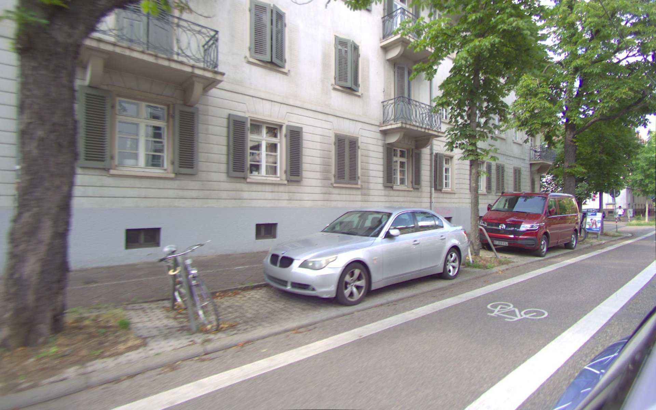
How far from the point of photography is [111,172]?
24.6ft

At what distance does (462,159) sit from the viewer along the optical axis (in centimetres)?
920

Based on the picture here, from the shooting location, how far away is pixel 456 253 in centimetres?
708

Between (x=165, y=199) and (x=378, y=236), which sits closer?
(x=378, y=236)

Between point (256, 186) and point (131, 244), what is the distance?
3463 millimetres

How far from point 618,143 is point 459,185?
9.71m

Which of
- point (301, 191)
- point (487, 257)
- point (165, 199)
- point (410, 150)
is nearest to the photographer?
point (165, 199)

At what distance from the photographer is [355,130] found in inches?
492

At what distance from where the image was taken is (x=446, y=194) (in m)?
16.5

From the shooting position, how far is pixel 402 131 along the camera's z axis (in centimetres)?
1304

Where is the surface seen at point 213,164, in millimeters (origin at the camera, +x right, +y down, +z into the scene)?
(-2946, -936, 9056)

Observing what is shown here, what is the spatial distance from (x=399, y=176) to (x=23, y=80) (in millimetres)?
12776

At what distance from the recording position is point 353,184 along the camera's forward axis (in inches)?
487

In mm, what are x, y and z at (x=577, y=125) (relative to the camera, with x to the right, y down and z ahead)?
(11852, -3396, 15803)

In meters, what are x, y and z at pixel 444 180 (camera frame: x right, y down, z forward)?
(5.92, -0.97, 16.64)

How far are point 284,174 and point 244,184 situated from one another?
142 cm

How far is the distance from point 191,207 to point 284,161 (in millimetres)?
3144

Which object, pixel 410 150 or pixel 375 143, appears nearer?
pixel 375 143

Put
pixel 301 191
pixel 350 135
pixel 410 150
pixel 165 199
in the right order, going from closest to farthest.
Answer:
pixel 165 199
pixel 301 191
pixel 350 135
pixel 410 150

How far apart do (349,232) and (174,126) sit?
526 centimetres

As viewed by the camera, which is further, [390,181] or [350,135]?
[390,181]

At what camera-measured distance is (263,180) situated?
9960 millimetres

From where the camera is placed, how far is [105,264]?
7424mm
